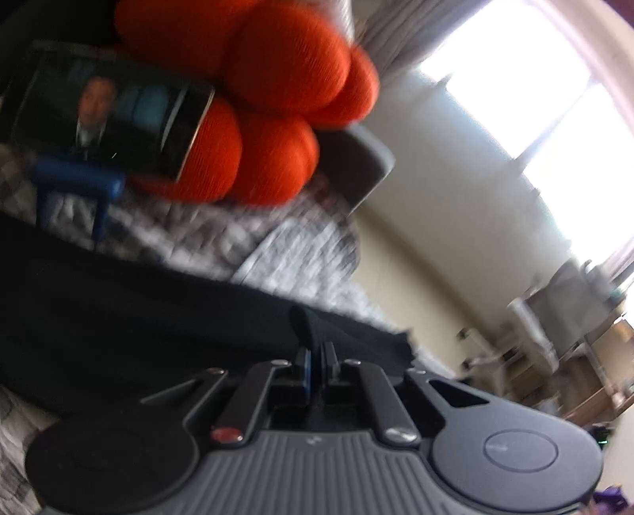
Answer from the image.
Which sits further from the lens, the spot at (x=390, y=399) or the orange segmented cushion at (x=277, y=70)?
the orange segmented cushion at (x=277, y=70)
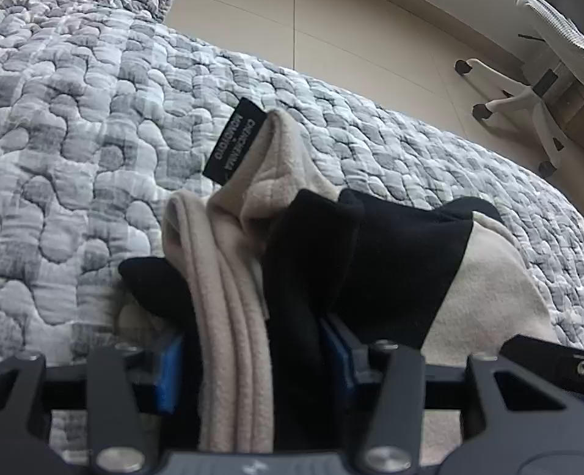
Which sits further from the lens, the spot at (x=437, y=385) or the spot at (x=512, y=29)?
the spot at (x=512, y=29)
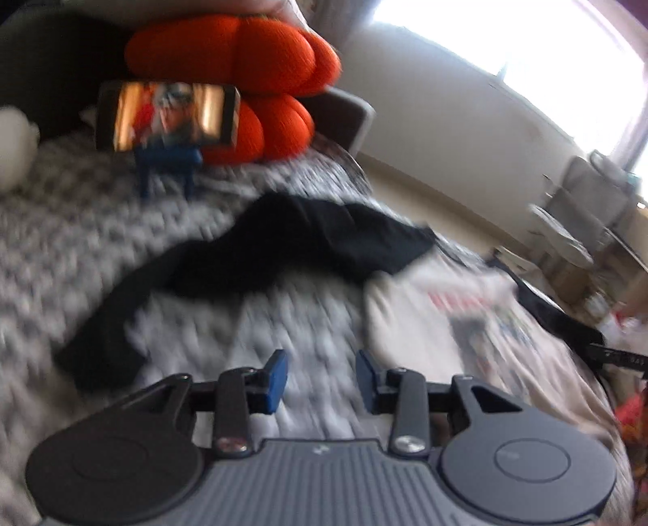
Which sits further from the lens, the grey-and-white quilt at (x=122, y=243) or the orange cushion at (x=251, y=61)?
the orange cushion
